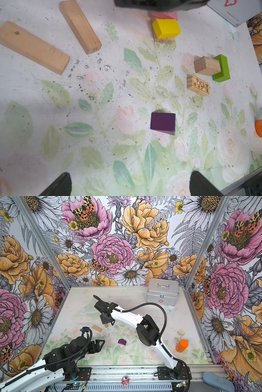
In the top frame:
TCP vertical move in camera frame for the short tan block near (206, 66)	Up
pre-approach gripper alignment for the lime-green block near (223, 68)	Right 0.242 metres, up 0.002 metres
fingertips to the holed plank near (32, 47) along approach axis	0.118 metres
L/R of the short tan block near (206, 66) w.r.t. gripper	Right
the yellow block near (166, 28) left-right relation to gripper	Right
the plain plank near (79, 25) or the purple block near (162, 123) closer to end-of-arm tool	The purple block
